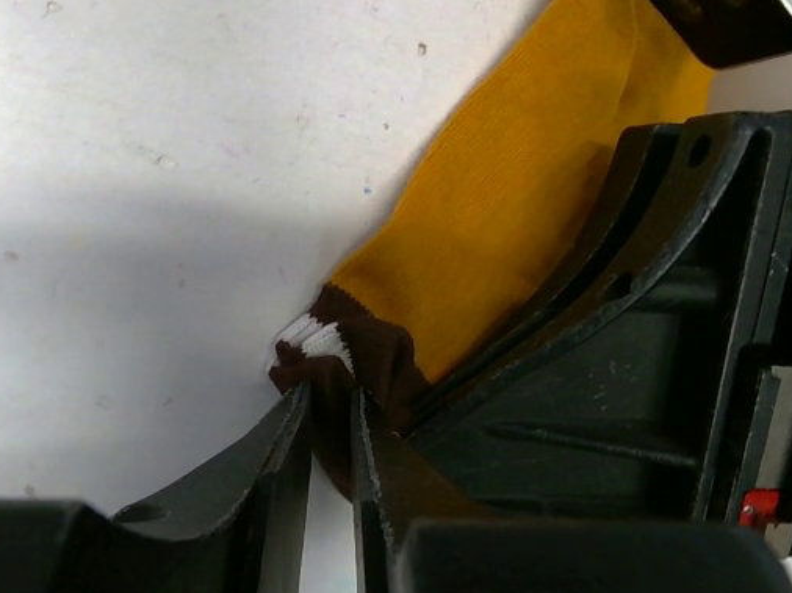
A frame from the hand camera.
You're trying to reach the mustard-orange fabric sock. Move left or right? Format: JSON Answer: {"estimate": "right"}
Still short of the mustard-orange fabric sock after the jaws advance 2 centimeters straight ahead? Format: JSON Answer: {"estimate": true}
